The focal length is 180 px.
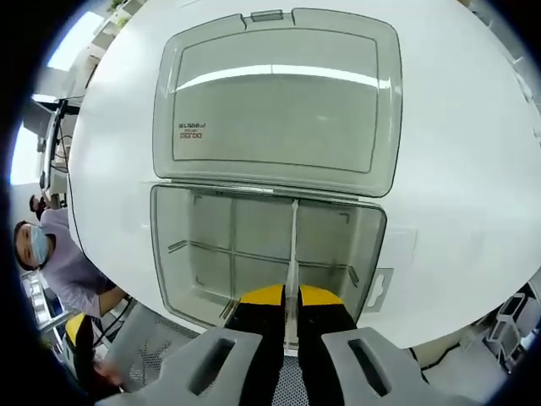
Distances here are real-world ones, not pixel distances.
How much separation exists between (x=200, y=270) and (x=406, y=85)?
0.284 meters

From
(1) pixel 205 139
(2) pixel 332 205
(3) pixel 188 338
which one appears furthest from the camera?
(3) pixel 188 338

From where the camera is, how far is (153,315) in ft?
0.606

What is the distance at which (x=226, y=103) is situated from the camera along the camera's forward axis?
9.6 cm

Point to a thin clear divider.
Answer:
(293,245)

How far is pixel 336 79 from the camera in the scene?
0.269 feet

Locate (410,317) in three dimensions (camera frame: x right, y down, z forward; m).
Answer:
(0.149, 0.133, 0.140)

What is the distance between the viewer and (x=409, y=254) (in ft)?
0.443

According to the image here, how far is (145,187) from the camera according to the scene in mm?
161

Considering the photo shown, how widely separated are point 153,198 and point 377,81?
0.172 metres

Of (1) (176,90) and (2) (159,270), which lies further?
(2) (159,270)

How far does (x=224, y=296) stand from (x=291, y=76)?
196 millimetres

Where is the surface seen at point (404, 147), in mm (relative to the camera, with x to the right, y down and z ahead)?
(107, -52, 127)

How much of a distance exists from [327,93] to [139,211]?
0.230 m

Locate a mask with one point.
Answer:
[39,244]

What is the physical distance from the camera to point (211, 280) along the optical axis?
0.521 feet

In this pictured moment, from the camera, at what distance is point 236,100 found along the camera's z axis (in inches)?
3.72

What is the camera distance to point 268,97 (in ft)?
0.302

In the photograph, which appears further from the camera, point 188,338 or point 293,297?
point 188,338
